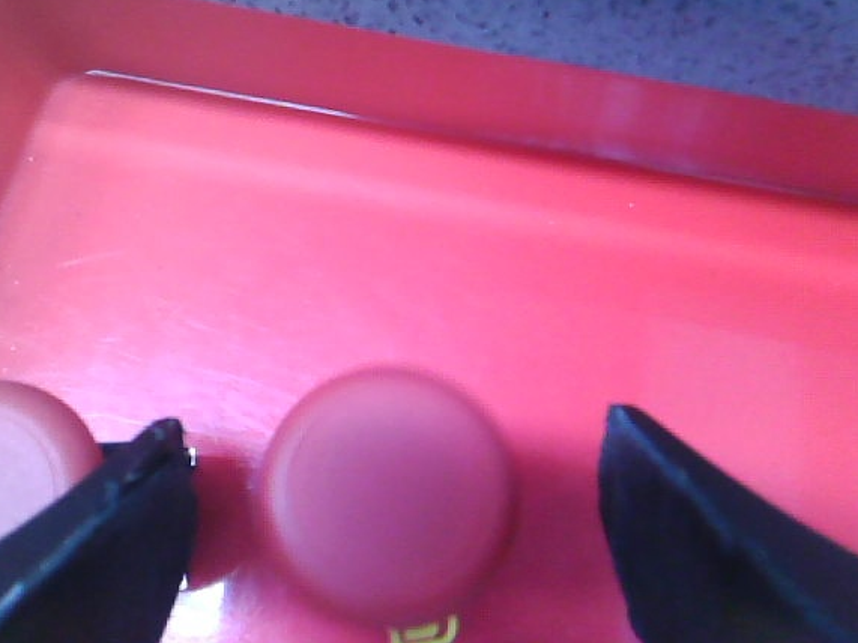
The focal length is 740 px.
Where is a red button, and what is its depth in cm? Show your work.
Location: (386, 487)
Opposite edges: (274, 437), (498, 550)
Apparent size = √((498 − 274)² + (550 − 437)²) = 251 px
Actual size ≈ 3.6 cm
Depth = focal length × actual size / apparent size = 740 × 3.6 / 251 = 10.6 cm
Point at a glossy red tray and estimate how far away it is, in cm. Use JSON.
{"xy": [193, 209], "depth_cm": 20.3}
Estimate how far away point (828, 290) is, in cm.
20.5
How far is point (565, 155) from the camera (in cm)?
21.3
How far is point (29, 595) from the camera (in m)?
0.070
